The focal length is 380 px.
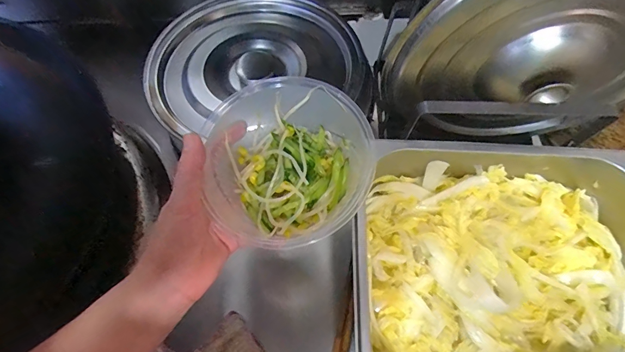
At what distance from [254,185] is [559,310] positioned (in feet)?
1.167

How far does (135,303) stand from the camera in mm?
279

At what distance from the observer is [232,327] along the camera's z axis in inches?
18.70

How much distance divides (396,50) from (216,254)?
0.803 ft

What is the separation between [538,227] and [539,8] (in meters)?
0.246

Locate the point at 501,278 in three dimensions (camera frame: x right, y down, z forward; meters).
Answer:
(0.207, 0.112, 0.414)

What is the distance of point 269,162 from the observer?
13.93 inches

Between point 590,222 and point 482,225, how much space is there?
121 mm

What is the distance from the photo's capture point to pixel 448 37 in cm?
33.3

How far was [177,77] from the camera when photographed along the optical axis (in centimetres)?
53.8

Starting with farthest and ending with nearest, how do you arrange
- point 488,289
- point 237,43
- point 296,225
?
point 237,43 → point 488,289 → point 296,225

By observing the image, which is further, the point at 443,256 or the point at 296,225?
the point at 443,256

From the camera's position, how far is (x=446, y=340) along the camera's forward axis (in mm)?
398

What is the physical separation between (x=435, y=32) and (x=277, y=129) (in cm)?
16.4

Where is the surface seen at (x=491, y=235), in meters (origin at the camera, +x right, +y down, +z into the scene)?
(0.206, 0.068, 0.434)

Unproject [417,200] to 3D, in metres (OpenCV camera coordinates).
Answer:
(0.124, 0.028, 0.444)

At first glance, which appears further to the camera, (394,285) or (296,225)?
(394,285)

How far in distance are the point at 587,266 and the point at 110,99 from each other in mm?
678

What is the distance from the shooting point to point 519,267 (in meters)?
0.417

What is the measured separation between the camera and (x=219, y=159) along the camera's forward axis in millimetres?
336

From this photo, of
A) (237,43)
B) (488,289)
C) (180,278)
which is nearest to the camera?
(180,278)

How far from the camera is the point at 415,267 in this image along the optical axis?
0.425 metres

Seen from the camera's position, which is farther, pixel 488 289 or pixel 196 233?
pixel 488 289
